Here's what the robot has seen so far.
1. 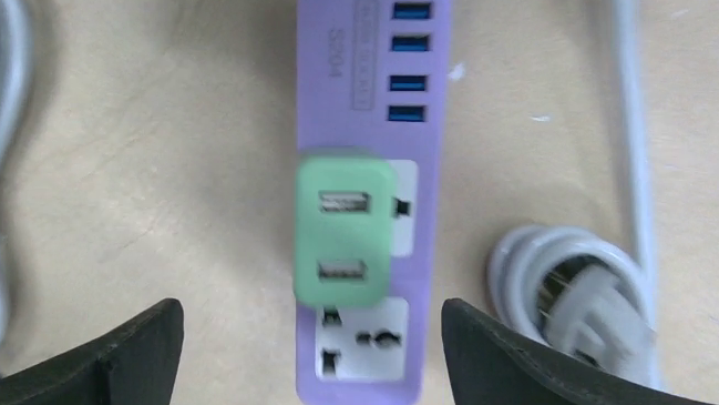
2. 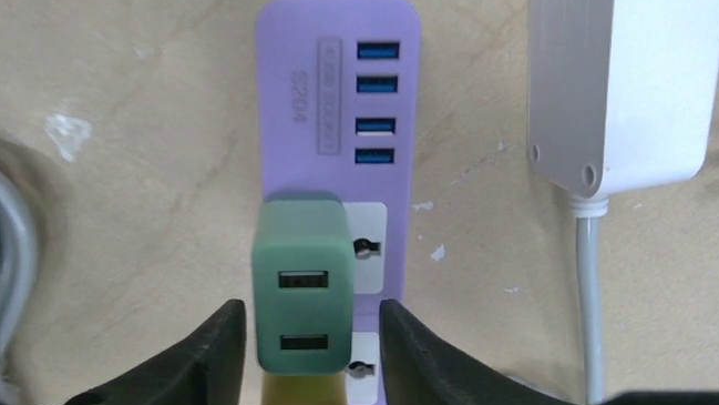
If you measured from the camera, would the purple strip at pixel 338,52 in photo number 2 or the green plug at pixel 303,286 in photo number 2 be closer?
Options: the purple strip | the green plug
the green plug
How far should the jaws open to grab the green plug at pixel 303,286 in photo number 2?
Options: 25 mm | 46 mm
25 mm
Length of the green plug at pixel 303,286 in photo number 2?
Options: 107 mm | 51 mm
51 mm
